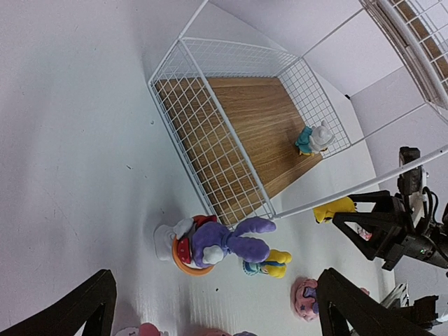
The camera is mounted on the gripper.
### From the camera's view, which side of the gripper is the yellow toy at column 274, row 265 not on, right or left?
Left

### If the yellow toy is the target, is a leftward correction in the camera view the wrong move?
Yes

